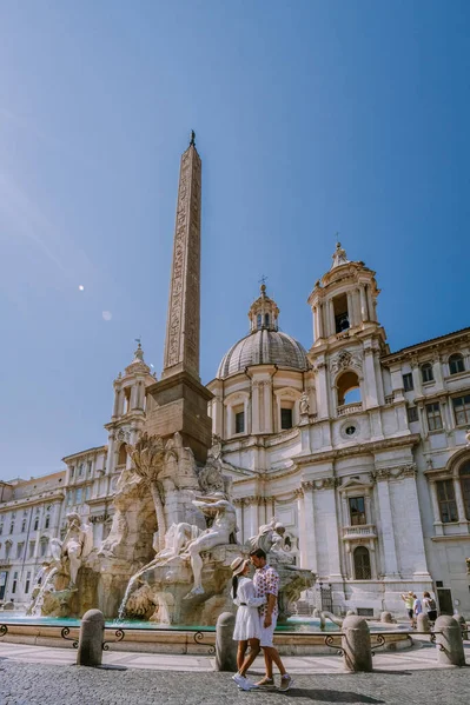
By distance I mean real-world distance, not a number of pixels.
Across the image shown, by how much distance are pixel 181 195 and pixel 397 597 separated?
23.3 meters

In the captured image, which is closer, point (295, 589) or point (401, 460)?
point (295, 589)

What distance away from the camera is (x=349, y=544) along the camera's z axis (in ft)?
95.6

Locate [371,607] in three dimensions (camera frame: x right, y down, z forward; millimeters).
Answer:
(7515, 14055, 26460)

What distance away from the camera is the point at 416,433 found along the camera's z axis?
2880 centimetres

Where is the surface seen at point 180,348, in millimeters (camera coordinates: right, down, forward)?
(-1877, -122, 16686)

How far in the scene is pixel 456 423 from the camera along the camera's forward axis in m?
27.7

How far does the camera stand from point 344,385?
3604 cm

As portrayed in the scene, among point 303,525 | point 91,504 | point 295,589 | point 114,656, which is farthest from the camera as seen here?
point 91,504

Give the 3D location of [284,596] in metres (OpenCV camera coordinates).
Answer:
(1.29, 6.34, 12.50)

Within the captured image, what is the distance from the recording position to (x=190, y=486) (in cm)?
1342

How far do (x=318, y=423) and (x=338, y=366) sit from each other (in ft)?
14.1

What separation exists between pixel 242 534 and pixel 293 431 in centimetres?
880

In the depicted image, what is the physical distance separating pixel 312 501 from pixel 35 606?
20814 mm

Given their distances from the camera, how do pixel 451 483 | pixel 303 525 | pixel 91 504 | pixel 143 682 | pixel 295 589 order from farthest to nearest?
1. pixel 91 504
2. pixel 303 525
3. pixel 451 483
4. pixel 295 589
5. pixel 143 682

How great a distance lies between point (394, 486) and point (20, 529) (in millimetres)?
44117

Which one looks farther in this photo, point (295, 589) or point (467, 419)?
point (467, 419)

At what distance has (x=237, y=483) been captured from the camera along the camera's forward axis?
3805 cm

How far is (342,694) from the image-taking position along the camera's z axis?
520 centimetres

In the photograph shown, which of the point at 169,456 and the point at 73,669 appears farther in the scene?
the point at 169,456

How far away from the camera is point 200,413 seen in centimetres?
1564

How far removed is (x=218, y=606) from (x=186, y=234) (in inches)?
543

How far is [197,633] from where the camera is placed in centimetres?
766
